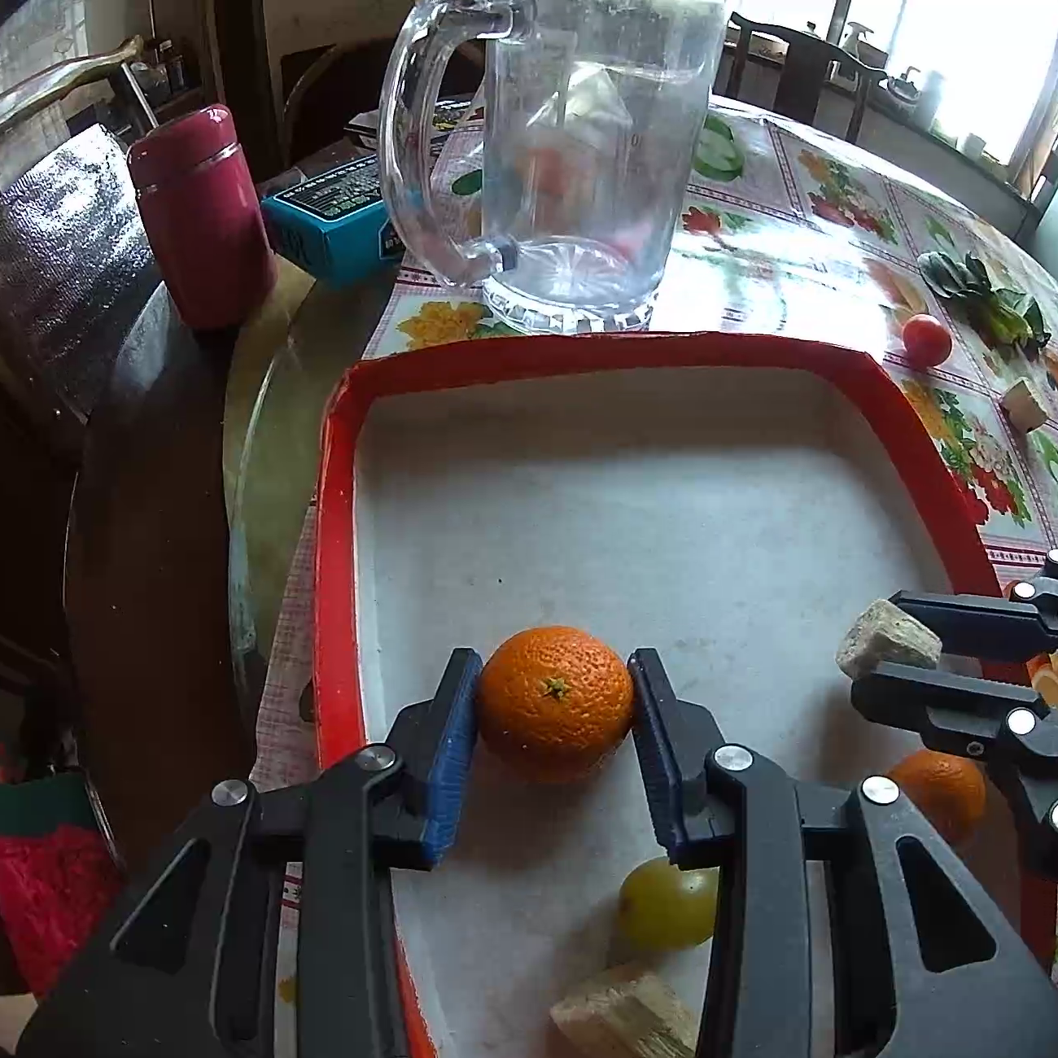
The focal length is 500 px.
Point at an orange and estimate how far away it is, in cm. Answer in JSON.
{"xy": [553, 688], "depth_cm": 10.0}
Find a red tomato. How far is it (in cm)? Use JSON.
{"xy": [928, 343], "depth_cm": 21.1}
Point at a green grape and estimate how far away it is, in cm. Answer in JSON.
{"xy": [666, 905], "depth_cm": 8.6}
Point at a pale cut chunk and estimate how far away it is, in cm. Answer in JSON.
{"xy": [883, 633], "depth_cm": 11.0}
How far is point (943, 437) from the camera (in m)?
0.200
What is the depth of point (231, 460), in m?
0.193
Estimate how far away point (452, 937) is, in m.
0.094
